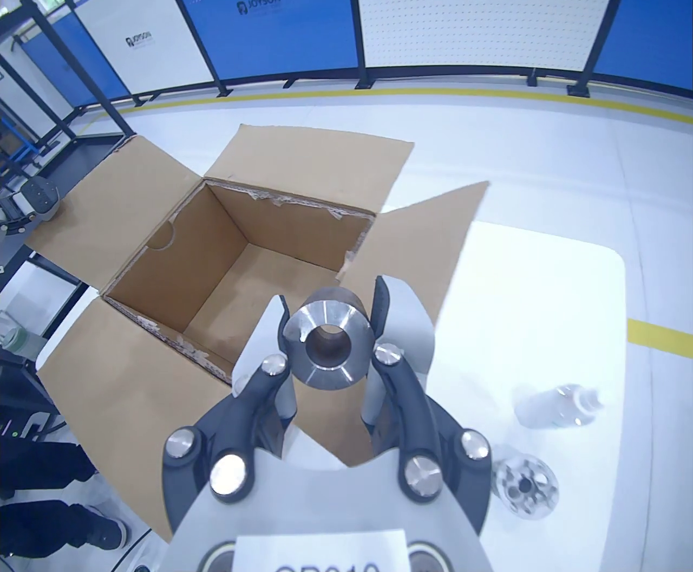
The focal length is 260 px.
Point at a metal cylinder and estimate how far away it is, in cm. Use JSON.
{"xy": [331, 338], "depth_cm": 10.6}
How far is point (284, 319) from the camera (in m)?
0.110
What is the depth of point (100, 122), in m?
2.718
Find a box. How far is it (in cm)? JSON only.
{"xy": [186, 259], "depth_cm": 43.5}
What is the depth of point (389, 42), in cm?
178.1
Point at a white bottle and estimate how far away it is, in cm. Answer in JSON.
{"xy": [566, 405], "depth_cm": 22.0}
